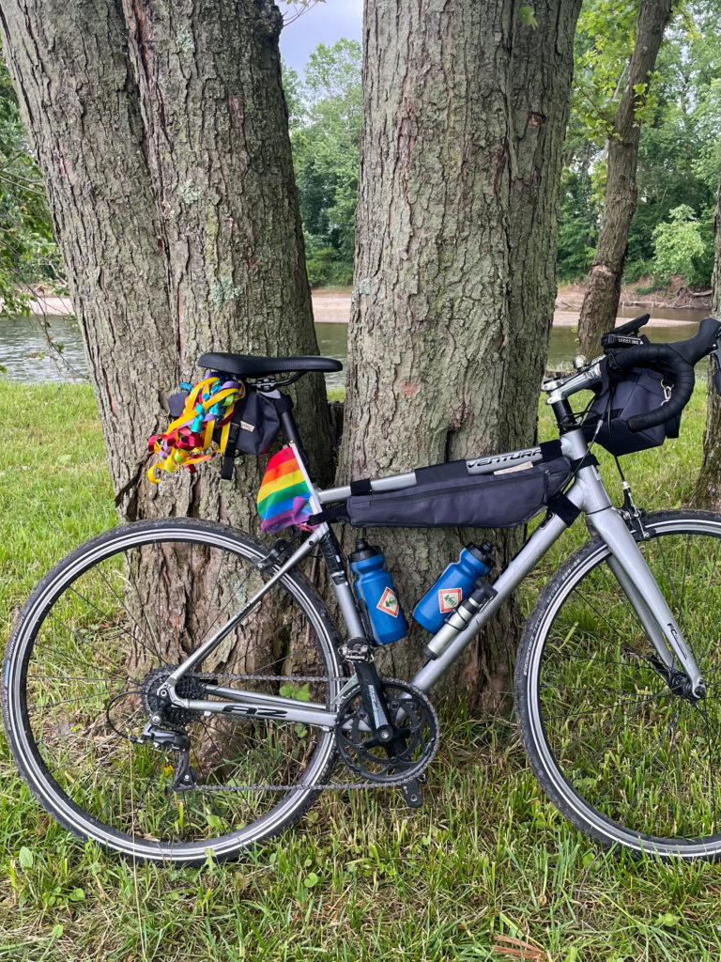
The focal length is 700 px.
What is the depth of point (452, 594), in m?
2.13
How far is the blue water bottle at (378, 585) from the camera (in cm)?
212.3
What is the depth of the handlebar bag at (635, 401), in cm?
199.0
